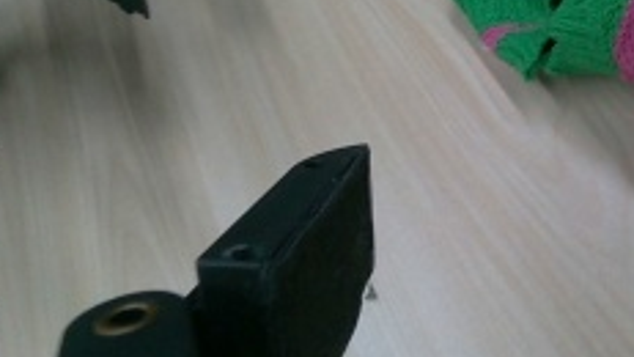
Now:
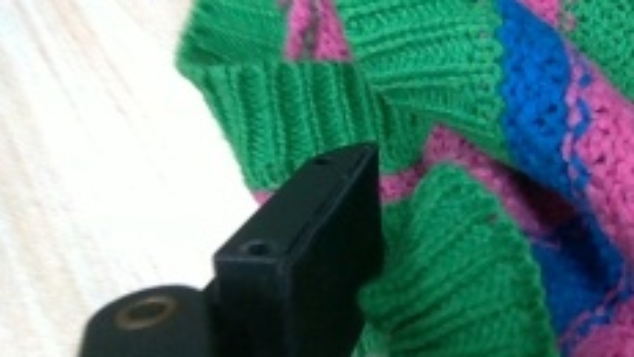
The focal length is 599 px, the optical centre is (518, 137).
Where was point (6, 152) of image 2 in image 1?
[356, 52]
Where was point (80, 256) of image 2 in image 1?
[394, 90]
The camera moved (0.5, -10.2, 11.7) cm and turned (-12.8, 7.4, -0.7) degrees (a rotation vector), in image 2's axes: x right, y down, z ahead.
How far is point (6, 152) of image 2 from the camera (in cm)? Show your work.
Match in image 1: (356, 52)
Lens distortion: small
With the camera's turn undone = (356, 52) rotated by (12.8, -7.4, 0.7) degrees = (258, -102)
Parallax in y = -102 − 152 = -254 px
Pixels from centre = -102 − 137 = -239 px
Depth = (focal length × move down − pixels from centre × move ahead) / parallax = (599 × (-10.2) − (-239) × 11.7) / (-254) = (-6109.8 − (-2796.3)) / (-254) = -3313.5 / (-254) = 13.0 cm
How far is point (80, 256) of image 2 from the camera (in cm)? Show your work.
Match in image 1: (394, 90)
Lens distortion: small
With the camera's turn undone = (394, 90) rotated by (12.8, -7.4, 0.7) degrees = (304, -56)
Parallax in y = -56 − 256 = -312 px
Pixels from centre = -56 − 137 = -193 px
Depth = (focal length × move down − pixels from centre × move ahead) / parallax = (599 × (-10.2) − (-193) × 11.7) / (-312) = (-6109.8 − (-2258.1)) / (-312) = -3851.7 / (-312) = 12.3 cm
